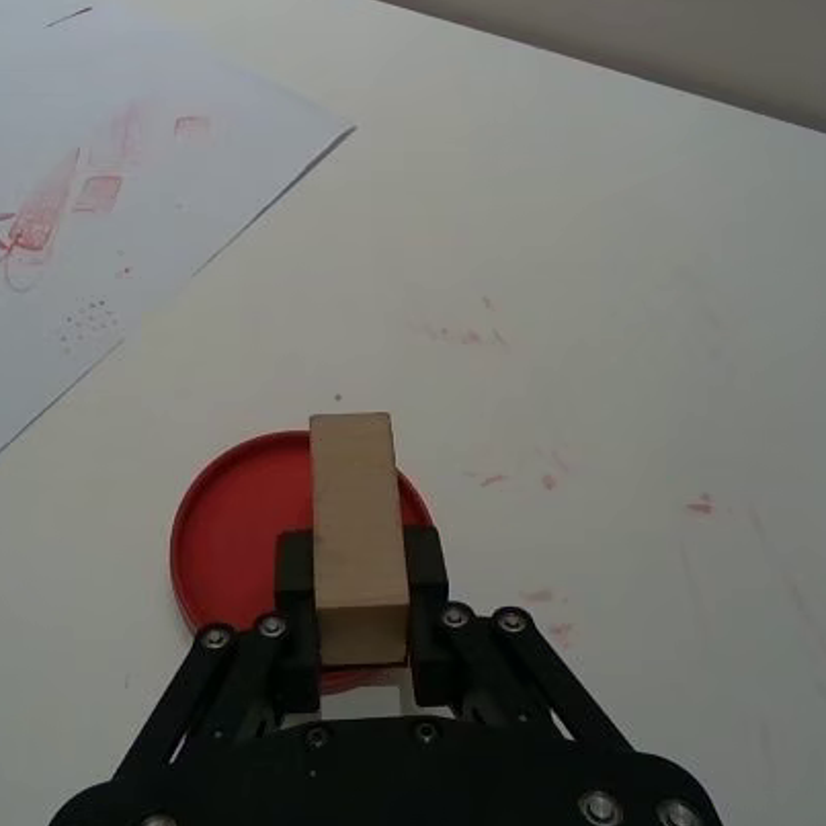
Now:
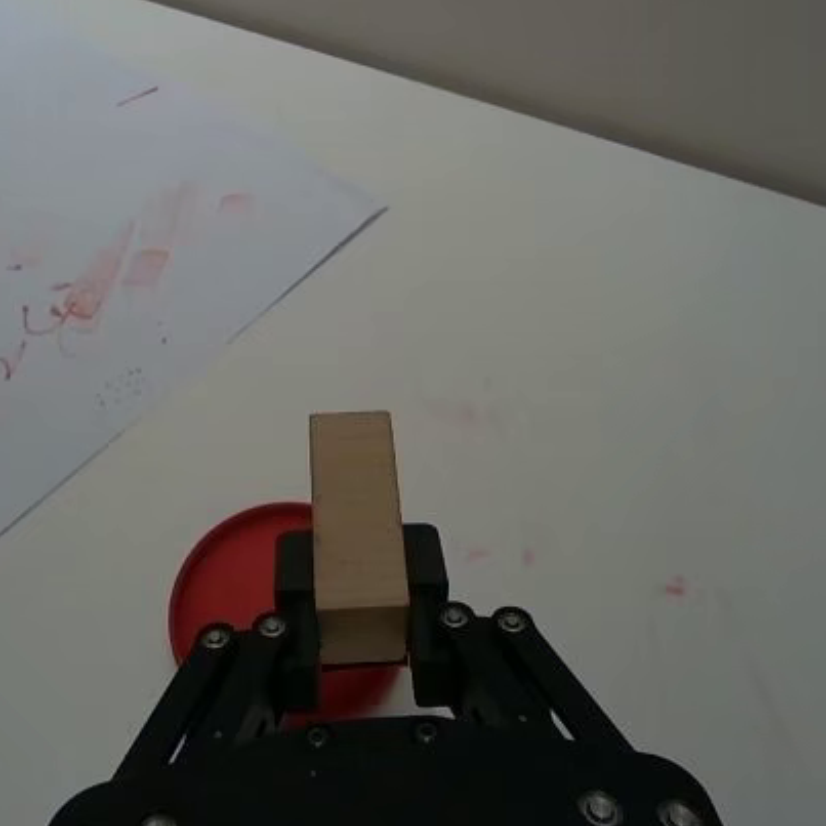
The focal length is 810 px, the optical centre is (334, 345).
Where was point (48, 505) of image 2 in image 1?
[10, 454]
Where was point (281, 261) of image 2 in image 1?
[249, 184]
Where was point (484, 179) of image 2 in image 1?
[456, 96]
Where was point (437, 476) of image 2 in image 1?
[443, 399]
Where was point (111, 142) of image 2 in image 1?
[46, 63]
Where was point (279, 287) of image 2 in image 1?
[249, 211]
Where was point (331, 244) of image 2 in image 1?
[300, 166]
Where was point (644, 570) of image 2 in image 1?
[669, 483]
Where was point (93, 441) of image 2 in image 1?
[56, 382]
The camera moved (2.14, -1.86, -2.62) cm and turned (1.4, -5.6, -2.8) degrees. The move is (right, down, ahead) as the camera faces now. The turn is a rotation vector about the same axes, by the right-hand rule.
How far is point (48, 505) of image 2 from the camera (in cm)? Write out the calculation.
Same point in image 1: (10, 454)
Lens distortion: small
With the camera's turn undone = (10, 454) rotated by (-1.4, 5.6, 2.8) degrees = (93, 457)
Parallax in y = 457 - 505 = -48 px
Pixels from centre = 457 - 345 = 112 px
Depth = (focal length · move down - pixels from centre · move ahead) / parallax = (810 · (-1.86) - 112 · (-2.62)) / (-48) = (-1506.6 - (-293.44)) / (-48) = -1213.16 / (-48) = 25.3 cm
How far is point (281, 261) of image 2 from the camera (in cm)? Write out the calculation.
Same point in image 1: (249, 184)
Lens distortion: small
With the camera's turn undone = (249, 184) rotated by (-1.4, 5.6, 2.8) degrees = (336, 203)
Parallax in y = 203 - 261 = -58 px
Pixels from centre = 203 - 345 = -142 px
Depth = (focal length · move down - pixels from centre · move ahead) / parallax = (810 · (-1.86) - (-142) · (-2.62)) / (-58) = (-1506.6 - 372.04) / (-58) = -1878.64 / (-58) = 32.4 cm
